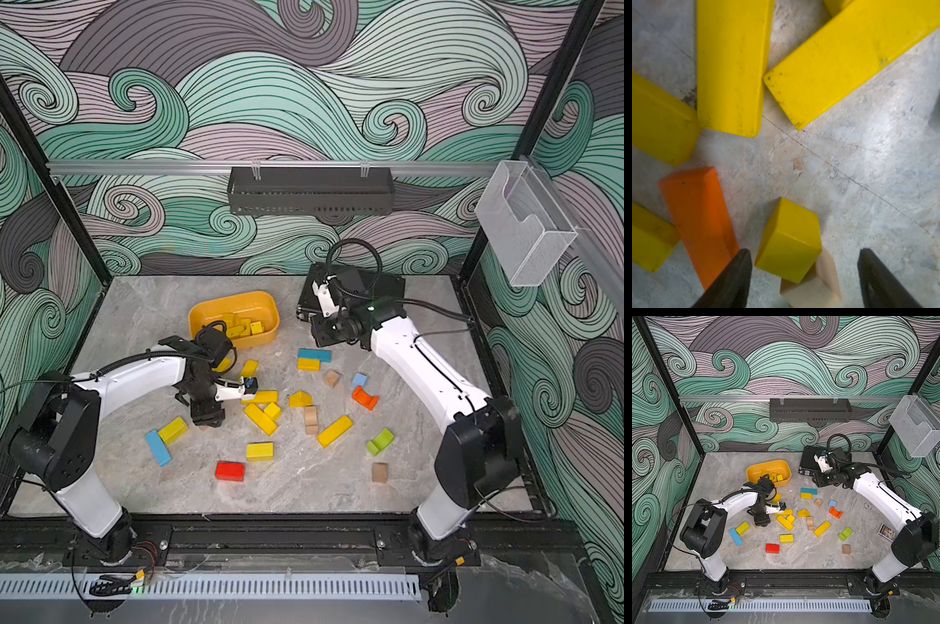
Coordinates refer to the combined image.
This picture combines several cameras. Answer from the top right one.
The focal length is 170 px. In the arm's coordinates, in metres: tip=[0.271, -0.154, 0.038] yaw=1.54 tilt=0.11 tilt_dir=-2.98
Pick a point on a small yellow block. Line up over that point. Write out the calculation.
Small yellow block: at (790, 239)
Spot straight below the gripper: (805, 252)
Gap right in the picture ≈ -0.008 m
Gap up in the picture ≈ 0.009 m
Picture right, in the arm's axes = (cos(yaw), sin(yaw)) = (cos(1.54), sin(1.54)) = (0.031, 1.000)
Picture up, in the arm's axes = (-sin(yaw), cos(yaw)) = (-1.000, 0.031)
Move = gap right · picture right + gap up · picture up = -0.008 · (0.031, 1.000) + 0.009 · (-1.000, 0.031) = (-0.009, -0.008) m
Target = tip + move = (0.271, -0.154) + (-0.009, -0.008) = (0.262, -0.162) m
Length of the move = √((-0.009)² + (-0.008)²) = 0.012 m
Lined up before the move (within 0.02 m)? 0.012 < 0.02, so yes
